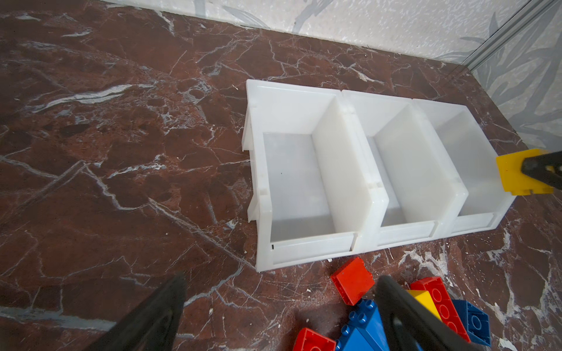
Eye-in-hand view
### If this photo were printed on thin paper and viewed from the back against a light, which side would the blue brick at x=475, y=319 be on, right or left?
Left

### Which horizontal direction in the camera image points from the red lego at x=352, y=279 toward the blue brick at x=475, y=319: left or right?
Right

